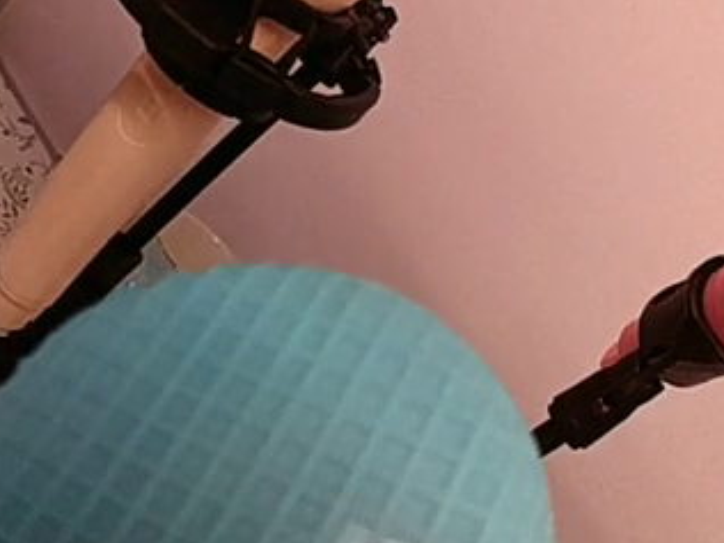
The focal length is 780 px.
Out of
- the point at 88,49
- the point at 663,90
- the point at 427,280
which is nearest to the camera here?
the point at 663,90

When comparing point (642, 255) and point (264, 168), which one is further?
point (264, 168)

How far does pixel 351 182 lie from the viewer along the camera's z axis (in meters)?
0.62

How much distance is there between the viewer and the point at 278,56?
0.22 metres

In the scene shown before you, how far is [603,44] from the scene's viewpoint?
1.822 ft

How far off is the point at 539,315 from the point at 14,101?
0.50m

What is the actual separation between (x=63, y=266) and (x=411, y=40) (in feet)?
1.32

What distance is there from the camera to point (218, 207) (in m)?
0.66

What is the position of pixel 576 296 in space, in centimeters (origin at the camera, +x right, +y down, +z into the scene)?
(16.1, 1.9, 57.3)

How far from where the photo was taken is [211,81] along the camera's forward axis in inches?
8.23

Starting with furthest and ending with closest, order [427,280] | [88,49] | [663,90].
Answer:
1. [88,49]
2. [427,280]
3. [663,90]

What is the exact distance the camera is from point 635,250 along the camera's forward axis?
55.8 cm

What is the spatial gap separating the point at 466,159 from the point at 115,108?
390 millimetres

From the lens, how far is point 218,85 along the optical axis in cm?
21.0

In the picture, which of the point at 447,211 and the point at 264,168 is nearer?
the point at 447,211

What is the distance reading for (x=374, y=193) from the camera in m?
0.61

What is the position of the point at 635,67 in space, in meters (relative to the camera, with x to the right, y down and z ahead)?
(0.207, -0.151, 0.549)

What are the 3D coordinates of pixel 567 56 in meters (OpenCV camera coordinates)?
(0.157, -0.162, 0.565)

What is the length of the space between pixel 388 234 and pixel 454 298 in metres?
0.07

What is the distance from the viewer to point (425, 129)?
600 mm

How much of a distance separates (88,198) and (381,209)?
1.240ft

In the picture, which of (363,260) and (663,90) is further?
(363,260)

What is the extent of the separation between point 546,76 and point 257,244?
10.66 inches
